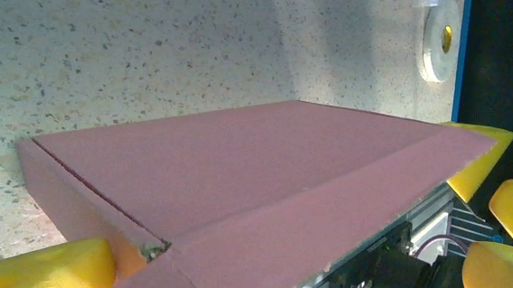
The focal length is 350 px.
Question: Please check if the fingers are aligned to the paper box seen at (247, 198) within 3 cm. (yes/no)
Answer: Yes

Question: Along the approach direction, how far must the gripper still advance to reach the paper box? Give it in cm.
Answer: 2.0 cm

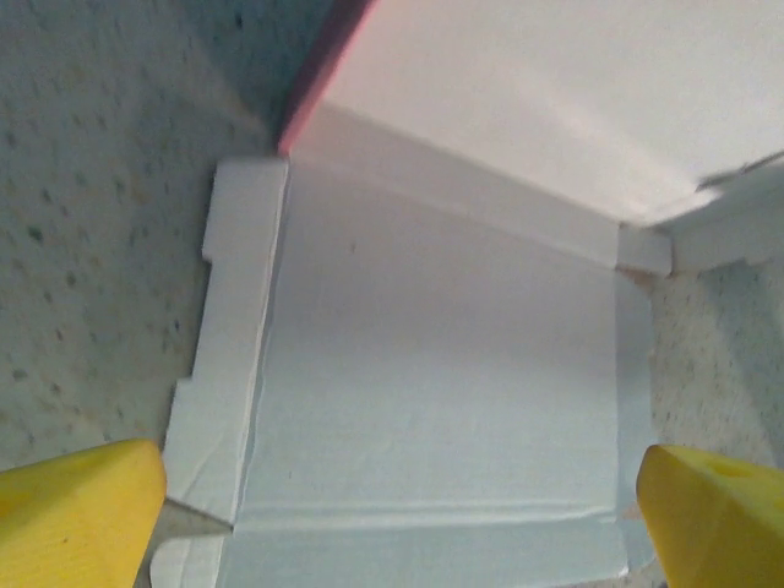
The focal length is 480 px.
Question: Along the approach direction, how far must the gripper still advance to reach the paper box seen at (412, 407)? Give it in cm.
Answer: 8.1 cm

